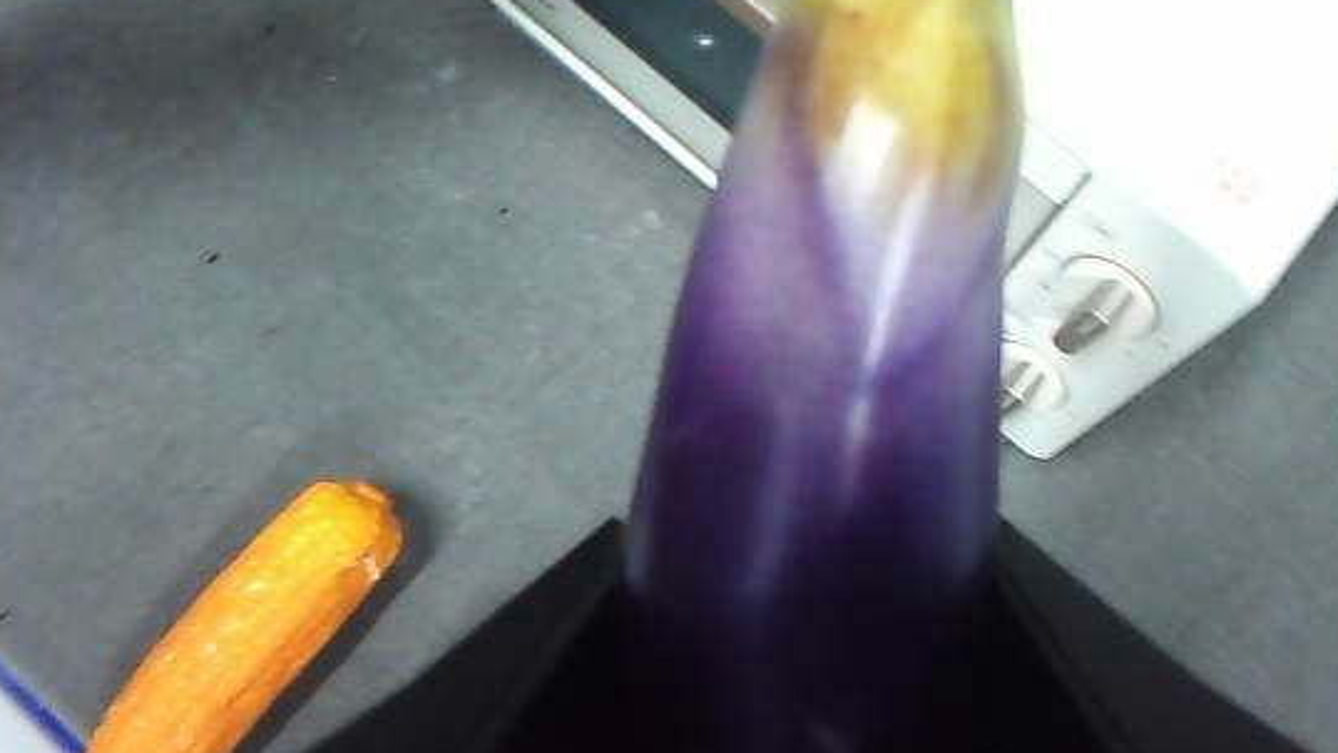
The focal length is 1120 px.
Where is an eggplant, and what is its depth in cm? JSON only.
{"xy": [836, 438], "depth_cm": 8.2}
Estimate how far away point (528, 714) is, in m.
0.084
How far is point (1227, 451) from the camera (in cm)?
54.7
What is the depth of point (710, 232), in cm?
9.0
